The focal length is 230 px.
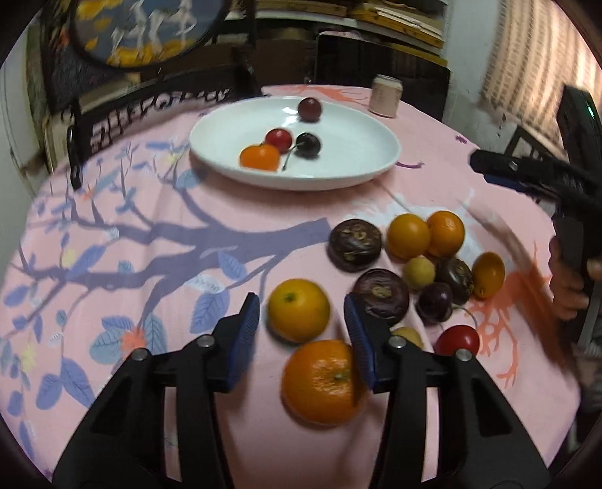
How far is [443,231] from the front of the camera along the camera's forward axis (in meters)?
0.160

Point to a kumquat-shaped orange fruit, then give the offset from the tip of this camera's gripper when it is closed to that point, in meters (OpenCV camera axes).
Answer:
[488, 274], offset (0.151, -0.006, 0.009)

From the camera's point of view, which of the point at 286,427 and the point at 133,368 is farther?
the point at 286,427

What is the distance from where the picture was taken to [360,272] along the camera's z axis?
0.165 m

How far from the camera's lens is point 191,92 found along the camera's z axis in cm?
33.8

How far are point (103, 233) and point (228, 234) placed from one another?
0.455 feet

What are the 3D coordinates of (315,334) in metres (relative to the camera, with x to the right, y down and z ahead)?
(0.008, 0.051, 0.117)

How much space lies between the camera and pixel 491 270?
0.456ft

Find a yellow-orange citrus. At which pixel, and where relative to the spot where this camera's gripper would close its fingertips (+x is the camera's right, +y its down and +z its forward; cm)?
(298,309), offset (-0.1, 0.1, -1.8)

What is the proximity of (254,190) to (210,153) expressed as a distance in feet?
0.273

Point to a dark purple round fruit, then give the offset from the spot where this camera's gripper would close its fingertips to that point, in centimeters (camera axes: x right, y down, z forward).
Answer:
(382,302), offset (5.0, 0.4, 0.0)

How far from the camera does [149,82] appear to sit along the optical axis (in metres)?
0.267

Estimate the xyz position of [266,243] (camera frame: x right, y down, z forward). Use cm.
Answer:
(-2.7, 0.4, 17.6)

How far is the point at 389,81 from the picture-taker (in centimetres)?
37.7

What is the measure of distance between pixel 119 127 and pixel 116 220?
0.784 ft

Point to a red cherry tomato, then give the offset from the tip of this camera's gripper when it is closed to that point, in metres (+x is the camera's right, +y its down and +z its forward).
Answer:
(457,339), offset (0.095, 0.027, -0.024)

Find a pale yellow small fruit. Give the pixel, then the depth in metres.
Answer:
[420, 273], 0.147 metres

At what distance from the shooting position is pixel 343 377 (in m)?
0.086

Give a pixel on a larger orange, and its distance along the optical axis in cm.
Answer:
[322, 382], 8.6 cm

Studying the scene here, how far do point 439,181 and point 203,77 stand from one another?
1.451 feet

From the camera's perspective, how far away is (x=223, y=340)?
0.079 m

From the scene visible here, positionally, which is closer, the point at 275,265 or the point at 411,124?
the point at 275,265

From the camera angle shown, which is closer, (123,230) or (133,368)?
(133,368)
